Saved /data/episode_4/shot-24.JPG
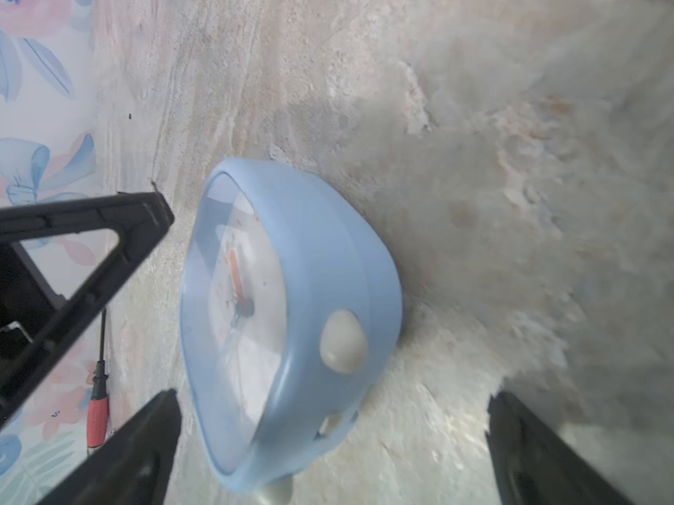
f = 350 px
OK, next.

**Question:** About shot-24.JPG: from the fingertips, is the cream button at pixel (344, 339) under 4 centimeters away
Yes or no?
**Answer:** Yes.

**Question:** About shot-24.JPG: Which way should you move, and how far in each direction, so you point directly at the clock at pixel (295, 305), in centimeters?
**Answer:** Roughly 1.2 centimeters left and 3.0 centimeters up.

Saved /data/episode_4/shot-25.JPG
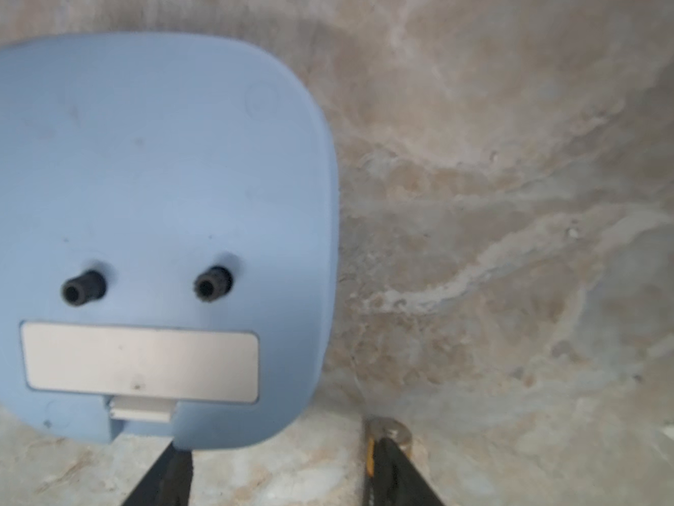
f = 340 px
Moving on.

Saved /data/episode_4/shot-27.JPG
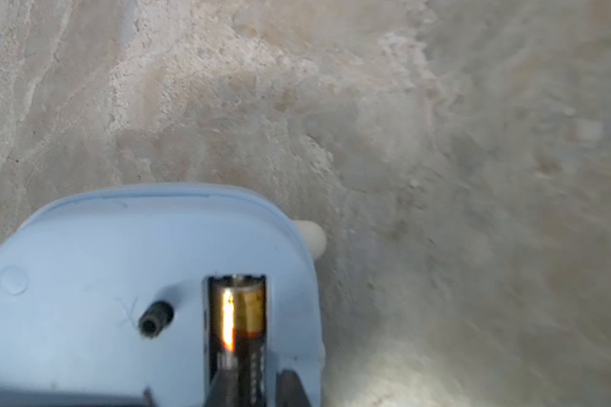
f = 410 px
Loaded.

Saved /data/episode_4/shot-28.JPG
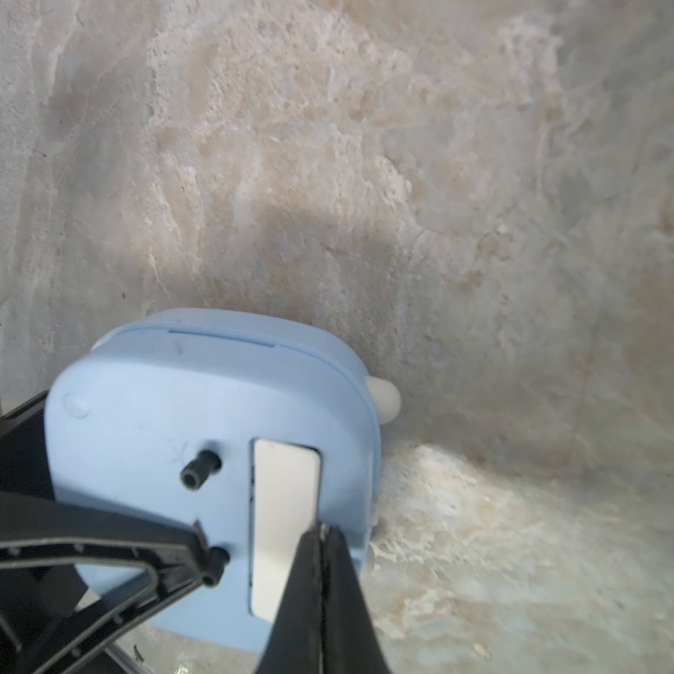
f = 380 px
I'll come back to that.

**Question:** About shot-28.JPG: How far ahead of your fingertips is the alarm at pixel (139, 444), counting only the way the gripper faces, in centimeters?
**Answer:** About 1.0 centimeters, forward only.

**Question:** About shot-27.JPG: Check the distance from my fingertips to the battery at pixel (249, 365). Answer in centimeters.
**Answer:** Something like 1.4 centimeters.

